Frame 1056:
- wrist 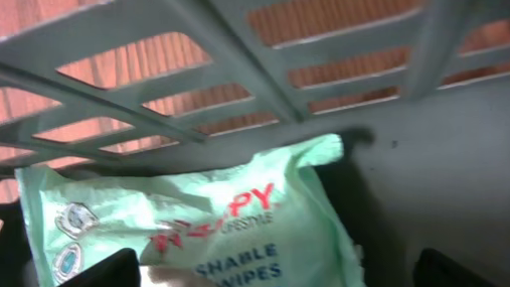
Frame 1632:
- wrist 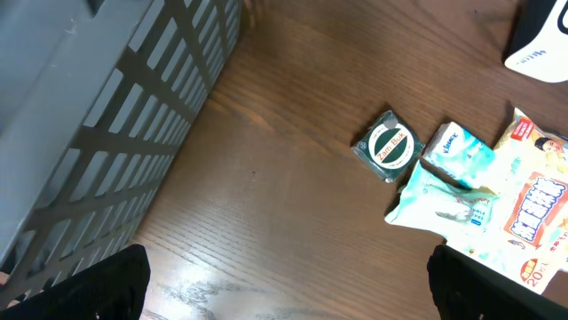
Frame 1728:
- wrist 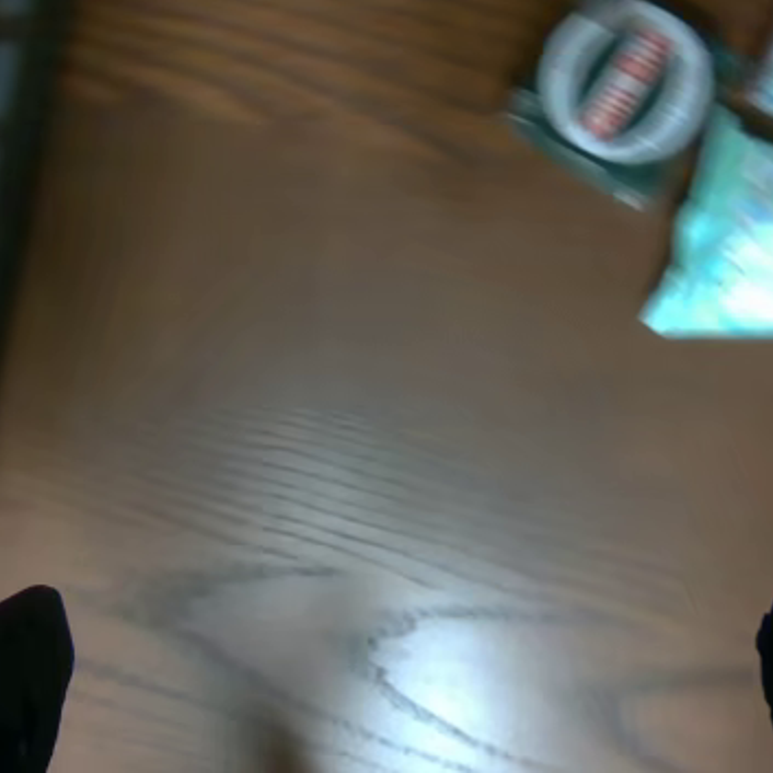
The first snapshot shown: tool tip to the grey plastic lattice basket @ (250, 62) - 6.0 cm
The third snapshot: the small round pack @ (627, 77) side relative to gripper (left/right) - Right
